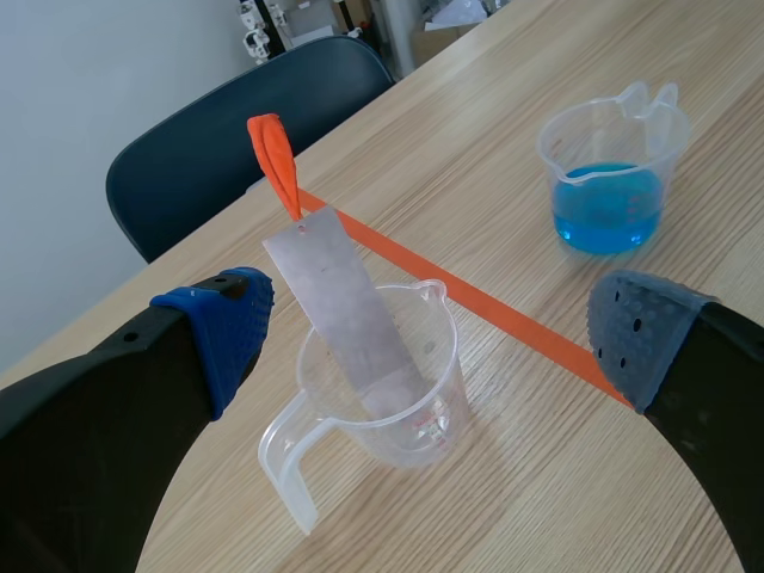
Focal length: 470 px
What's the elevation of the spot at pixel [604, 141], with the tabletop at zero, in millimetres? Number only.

52

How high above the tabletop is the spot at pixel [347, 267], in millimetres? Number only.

106

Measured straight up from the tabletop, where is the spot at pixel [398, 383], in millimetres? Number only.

25

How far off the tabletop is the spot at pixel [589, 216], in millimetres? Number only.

46

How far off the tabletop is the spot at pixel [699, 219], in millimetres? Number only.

0

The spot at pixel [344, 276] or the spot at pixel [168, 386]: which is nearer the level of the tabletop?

spot at pixel [344, 276]

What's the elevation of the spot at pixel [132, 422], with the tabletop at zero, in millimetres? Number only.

229

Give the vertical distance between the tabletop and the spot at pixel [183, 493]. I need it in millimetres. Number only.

0

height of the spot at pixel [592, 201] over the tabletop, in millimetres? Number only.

61

